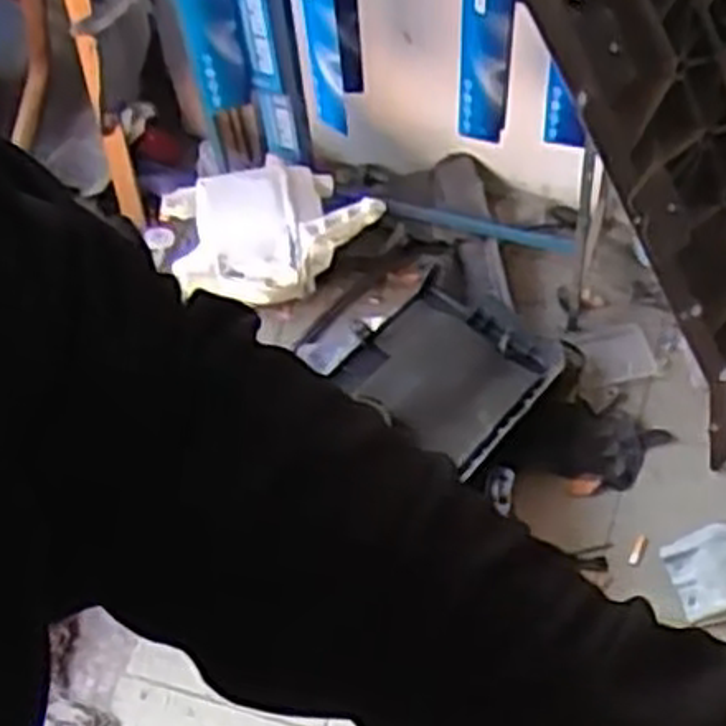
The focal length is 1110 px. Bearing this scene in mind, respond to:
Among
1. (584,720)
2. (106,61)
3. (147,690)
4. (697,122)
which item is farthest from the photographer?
(106,61)

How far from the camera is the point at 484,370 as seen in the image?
1.709 meters

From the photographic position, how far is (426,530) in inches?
14.41

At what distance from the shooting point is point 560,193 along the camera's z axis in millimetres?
1901

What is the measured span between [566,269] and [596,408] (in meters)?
0.255

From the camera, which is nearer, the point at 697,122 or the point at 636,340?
the point at 697,122

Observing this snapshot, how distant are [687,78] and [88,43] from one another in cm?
87.0

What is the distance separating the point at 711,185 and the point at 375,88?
0.662m

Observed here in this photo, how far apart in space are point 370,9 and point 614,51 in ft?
1.955

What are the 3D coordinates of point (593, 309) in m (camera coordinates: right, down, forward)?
(0.376, -0.084, 1.803)

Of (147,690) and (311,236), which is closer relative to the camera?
(147,690)

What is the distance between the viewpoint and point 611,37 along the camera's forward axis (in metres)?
1.197

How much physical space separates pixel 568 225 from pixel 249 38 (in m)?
0.670

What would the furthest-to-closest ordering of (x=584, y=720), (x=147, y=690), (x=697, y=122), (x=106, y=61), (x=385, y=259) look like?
1. (x=385, y=259)
2. (x=106, y=61)
3. (x=147, y=690)
4. (x=697, y=122)
5. (x=584, y=720)

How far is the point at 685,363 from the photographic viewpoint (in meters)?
1.745

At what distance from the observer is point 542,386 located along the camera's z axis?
1.687 m

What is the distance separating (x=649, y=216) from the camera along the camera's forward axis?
4.370ft

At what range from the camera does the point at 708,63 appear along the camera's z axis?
1290mm

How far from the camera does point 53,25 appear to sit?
76.84 inches

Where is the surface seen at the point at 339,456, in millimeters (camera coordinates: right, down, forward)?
(-8, 32, 375)

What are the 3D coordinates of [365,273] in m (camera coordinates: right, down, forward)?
(0.007, -0.144, 1.874)

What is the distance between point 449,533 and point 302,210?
4.597 ft
